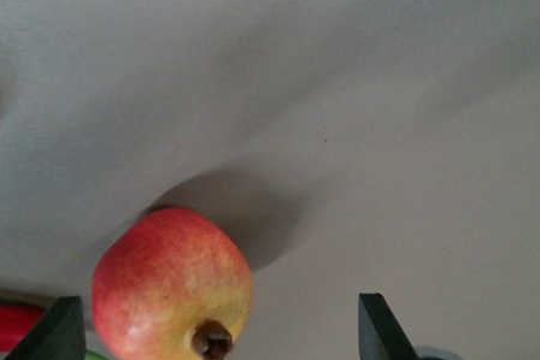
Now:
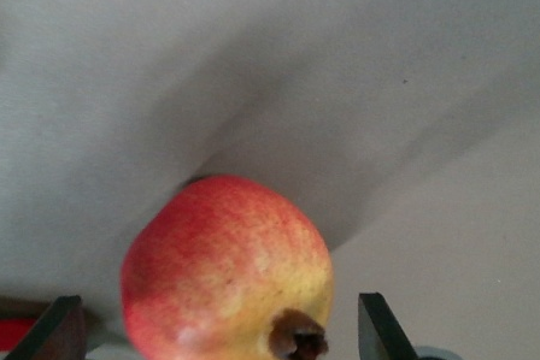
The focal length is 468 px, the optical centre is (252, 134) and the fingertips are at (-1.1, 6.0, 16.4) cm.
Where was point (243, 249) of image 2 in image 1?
[179, 274]
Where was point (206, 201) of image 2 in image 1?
[158, 232]
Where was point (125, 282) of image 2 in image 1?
[95, 286]
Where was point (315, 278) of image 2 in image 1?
[232, 297]
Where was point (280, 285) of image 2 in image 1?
[203, 302]
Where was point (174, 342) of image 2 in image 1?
[124, 336]
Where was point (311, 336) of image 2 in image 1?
[220, 340]
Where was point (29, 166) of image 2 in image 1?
[27, 188]
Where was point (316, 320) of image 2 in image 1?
[227, 329]
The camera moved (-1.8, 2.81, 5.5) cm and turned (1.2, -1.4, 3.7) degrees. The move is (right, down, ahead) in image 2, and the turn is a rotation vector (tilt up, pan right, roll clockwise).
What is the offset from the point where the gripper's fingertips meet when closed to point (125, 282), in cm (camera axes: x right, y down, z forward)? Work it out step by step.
In image 1: (95, 286)
Lens distortion: small
Corrected for the turn = (95, 286) rotated by (-1.2, 1.4, -3.7) degrees = (117, 305)
Shift in y = 305 - 282 = 23 px
Pixels from centre = 305 - 134 = 171 px
Depth = (focal length · move down - pixels from centre · move ahead) / shift = (468 · 2.81 - 171 · 5.5) / 23 = (1315.08 - 940.5) / 23 = 374.58 / 23 = 16.3 cm
Right of the camera = (x - centre x) · depth / focal length = (125 - 252) · 16.3 / 468 = -4.4 cm
Down from the camera = (y - centre y) · depth / focal length = (282 - 134) · 16.3 / 468 = 5.2 cm
From the fingertips = (right, down, depth) - fingertips = (-4.4, 5.2, 16.3) - (-1.1, 6.0, 16.4) = (-3.3, -0.8, -0.1) cm
Would closing now pinch that exact spot? maybe
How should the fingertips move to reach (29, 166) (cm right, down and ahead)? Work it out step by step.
In image 1: (27, 188)
Lens distortion: small
Corrected for the turn = (27, 188) rotated by (-1.2, 1.4, -3.7) degrees = (44, 211)
Shift in y = 211 - 166 = 45 px
Pixels from centre = 211 - 134 = 77 px
Depth = (focal length · move down - pixels from centre · move ahead) / shift = (468 · 2.81 - 77 · 5.5) / 45 = (1315.08 - 423.5) / 45 = 891.58 / 45 = 19.8 cm
Right of the camera = (x - centre x) · depth / focal length = (29 - 252) · 19.8 / 468 = -9.4 cm
Down from the camera = (y - centre y) · depth / focal length = (166 - 134) · 19.8 / 468 = 1.4 cm
From the fingertips = (right, down, depth) - fingertips = (-9.4, 1.4, 19.8) - (-1.1, 6.0, 16.4) = (-8.3, -4.6, 3.4) cm
Would closing now pinch that exact spot? no
